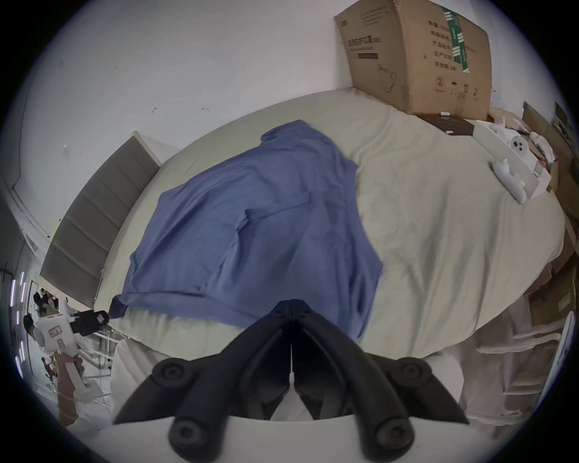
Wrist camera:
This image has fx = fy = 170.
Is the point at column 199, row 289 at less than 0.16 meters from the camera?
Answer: No.
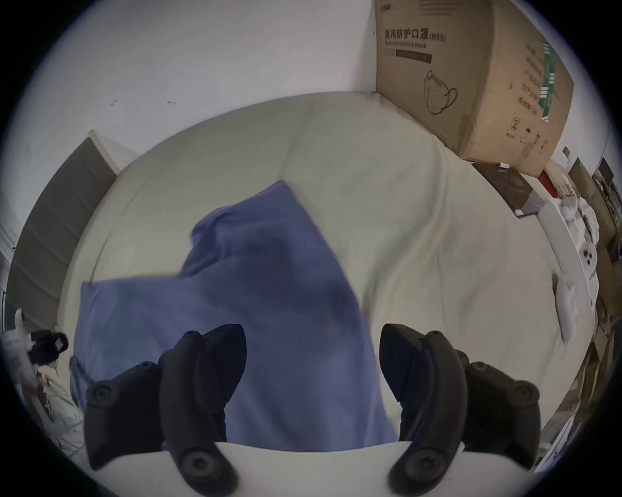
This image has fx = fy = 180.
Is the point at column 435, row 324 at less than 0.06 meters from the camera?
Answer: No.
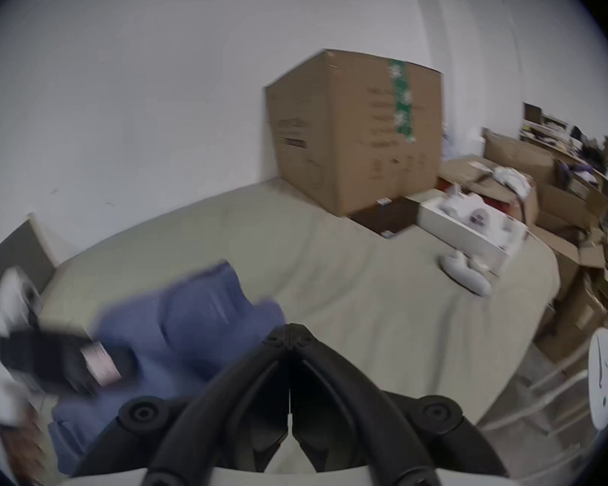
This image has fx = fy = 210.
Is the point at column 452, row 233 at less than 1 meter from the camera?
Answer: Yes.
